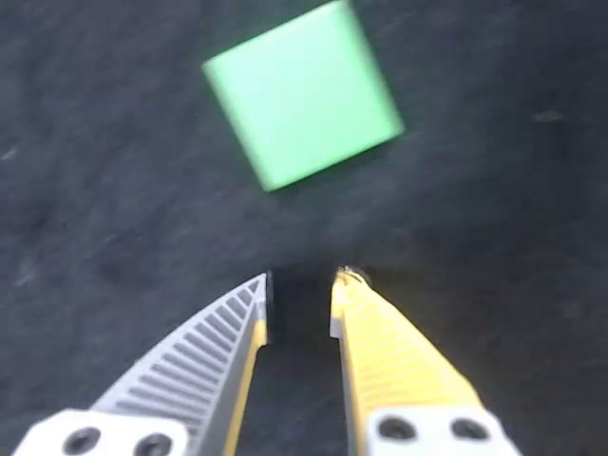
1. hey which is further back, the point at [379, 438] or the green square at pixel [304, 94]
The green square at pixel [304, 94]
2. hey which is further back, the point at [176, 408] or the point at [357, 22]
The point at [357, 22]
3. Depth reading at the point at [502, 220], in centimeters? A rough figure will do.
Approximately 12 cm
